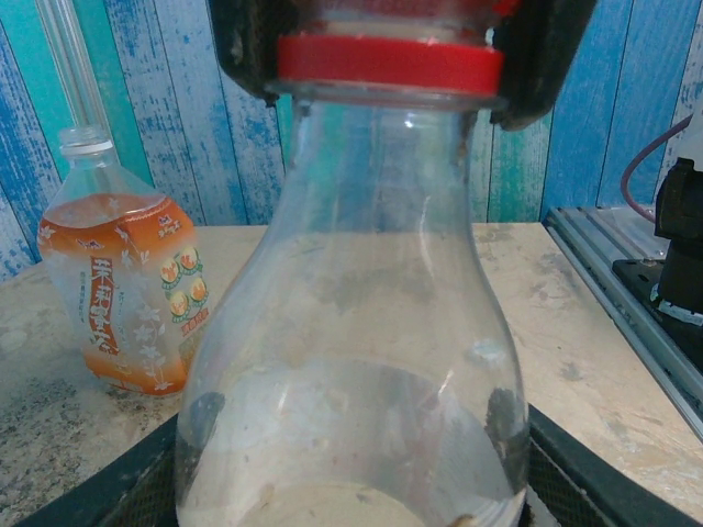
Would the metal rail seen at 626,296 mostly fit inside a crop of the image's right half?

yes

A helper must lay a rope straight from the camera to one object. Which requires the longest rope, the metal rail seen at 626,296 or the wider orange-labelled bottle seen at 121,286?

the metal rail

Going left to right through the image, is the metal rail seen at 626,296 the first of the metal rail seen at 626,296 and the wider orange-labelled bottle seen at 121,286 you would count?

no

If the metal rail seen at 626,296 gets picked up only if it is not closer to the camera than the wider orange-labelled bottle seen at 121,286, does the metal rail seen at 626,296 get picked up?

yes

